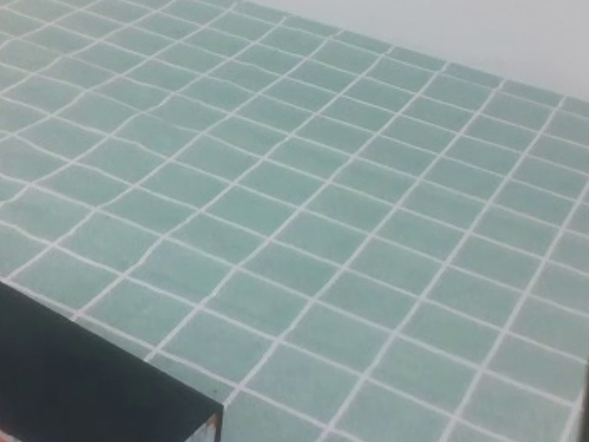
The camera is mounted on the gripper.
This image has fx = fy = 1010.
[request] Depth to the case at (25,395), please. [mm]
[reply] About 424 millimeters.
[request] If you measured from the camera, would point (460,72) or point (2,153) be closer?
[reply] Point (2,153).
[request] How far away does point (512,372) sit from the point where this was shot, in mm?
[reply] About 535 millimeters.
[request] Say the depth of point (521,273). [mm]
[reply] About 614 millimeters.
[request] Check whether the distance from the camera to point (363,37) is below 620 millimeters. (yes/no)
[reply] No.
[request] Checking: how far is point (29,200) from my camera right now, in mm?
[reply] About 628 millimeters.
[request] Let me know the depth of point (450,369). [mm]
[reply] About 531 millimeters.
